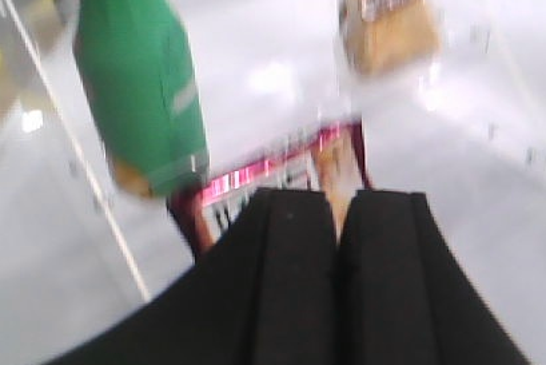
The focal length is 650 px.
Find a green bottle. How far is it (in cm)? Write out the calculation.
Pixel: (131, 44)
Edges: (75, 55), (180, 23)
Apparent size = sqrt((180 - 75)**2 + (55 - 23)**2) = 110 px
Real size ~ 6.1 cm
Distance from the camera = focal length * real size / apparent size = 650 * 6.1 / 110 = 36.0 cm
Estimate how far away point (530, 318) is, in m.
0.47
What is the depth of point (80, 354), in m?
0.07
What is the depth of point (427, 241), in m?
0.10
